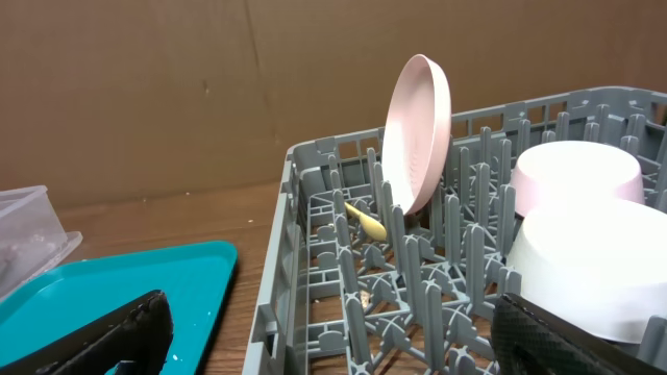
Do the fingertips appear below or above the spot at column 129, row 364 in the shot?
Above
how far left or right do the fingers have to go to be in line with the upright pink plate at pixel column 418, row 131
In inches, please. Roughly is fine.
Right by 4 inches
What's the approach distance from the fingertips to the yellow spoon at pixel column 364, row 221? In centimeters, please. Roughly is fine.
23 centimeters
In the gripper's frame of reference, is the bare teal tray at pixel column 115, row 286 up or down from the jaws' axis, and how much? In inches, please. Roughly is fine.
Down by 9 inches
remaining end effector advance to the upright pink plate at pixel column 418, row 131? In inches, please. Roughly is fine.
13 inches
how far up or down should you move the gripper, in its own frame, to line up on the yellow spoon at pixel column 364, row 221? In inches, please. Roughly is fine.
Down by 4 inches
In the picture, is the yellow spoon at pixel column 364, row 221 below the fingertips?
No
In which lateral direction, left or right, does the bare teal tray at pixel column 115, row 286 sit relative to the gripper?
Left
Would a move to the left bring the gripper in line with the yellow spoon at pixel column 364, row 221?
No
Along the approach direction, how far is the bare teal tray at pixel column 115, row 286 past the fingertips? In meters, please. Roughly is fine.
0.27 meters
